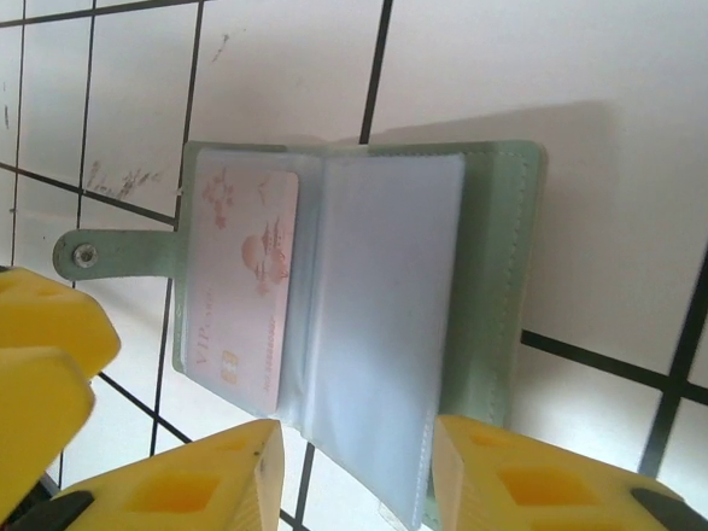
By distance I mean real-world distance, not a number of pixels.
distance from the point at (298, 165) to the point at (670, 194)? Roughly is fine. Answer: 107 millimeters
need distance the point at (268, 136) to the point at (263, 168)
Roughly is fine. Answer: 22 millimeters
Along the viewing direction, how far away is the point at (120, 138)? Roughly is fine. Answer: 249 millimeters
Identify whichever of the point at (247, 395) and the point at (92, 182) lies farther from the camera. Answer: The point at (92, 182)
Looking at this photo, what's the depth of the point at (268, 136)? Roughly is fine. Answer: 184 millimeters
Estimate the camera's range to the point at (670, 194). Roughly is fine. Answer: 109 millimeters
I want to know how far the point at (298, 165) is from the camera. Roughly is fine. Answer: 162 millimeters
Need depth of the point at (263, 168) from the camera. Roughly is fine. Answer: 169 millimeters
